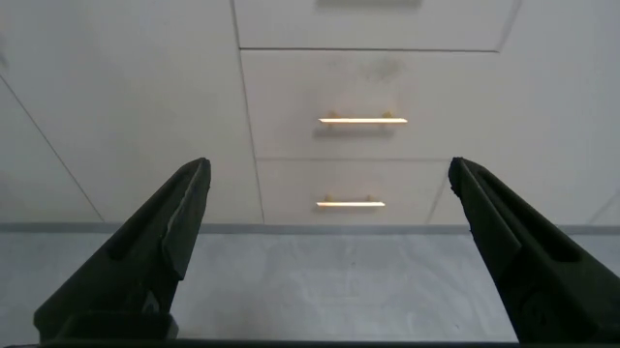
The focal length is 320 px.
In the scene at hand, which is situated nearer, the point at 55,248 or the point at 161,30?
the point at 161,30

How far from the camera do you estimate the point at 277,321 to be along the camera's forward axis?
27.67 inches

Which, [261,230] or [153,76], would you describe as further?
[261,230]

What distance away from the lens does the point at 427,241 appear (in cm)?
81.5

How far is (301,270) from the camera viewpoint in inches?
30.38

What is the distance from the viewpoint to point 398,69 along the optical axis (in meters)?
0.51

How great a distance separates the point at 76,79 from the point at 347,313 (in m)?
0.70

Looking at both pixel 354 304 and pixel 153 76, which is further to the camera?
pixel 354 304

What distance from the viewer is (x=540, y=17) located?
0.45m

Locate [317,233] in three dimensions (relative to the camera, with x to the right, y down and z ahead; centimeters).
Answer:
(2.3, 15.7, 82.5)

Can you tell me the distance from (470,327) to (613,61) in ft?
1.89

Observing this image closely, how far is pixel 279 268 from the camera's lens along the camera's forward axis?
2.537ft

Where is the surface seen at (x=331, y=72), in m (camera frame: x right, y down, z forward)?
(0.037, -0.163, 0.506)

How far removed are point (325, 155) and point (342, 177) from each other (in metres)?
0.07

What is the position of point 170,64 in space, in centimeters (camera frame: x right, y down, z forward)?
(-21.6, -17.2, 49.4)

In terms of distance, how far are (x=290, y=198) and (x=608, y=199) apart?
2.486 ft

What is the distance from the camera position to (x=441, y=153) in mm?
632

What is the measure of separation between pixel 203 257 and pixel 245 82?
18.74 inches

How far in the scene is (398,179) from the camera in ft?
2.24

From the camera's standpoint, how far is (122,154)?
62.1 centimetres

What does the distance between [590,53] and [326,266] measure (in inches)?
25.30
